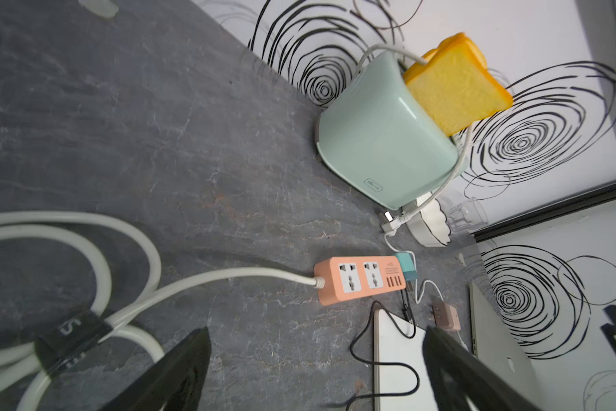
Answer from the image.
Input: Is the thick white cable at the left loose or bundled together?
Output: Bundled together
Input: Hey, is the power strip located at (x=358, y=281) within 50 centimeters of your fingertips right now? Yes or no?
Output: Yes
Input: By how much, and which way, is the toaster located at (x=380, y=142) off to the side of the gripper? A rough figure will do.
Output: Right 9 centimeters
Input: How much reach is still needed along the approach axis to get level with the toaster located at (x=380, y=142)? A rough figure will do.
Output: About 28 centimeters
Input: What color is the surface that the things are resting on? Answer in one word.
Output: Gray
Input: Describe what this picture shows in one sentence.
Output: A pale green toaster with bread-like yellow slices sticking out of the top sits on a dark gray surface near an orange power strip, some cables and a laptop, with black swirl patterns on the white wall behind.
